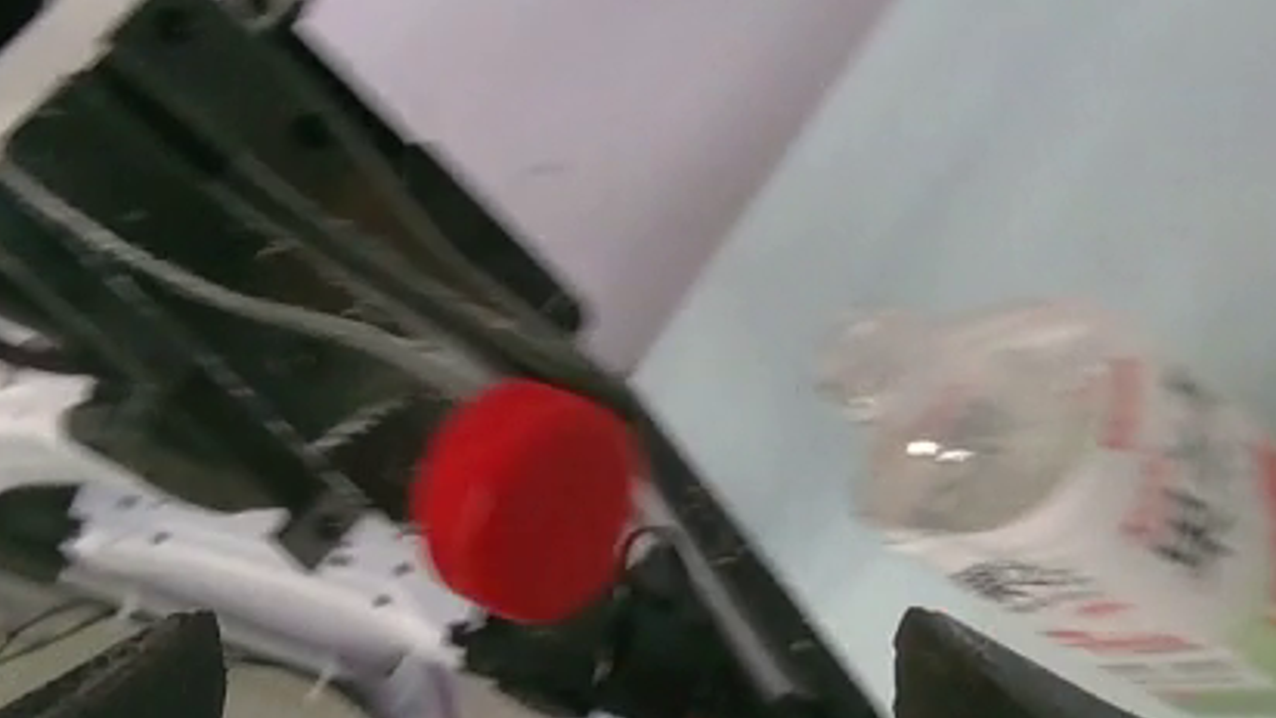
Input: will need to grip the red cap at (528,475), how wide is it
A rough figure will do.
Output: 3 cm.
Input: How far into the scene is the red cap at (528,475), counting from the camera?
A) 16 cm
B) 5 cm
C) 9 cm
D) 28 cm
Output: A
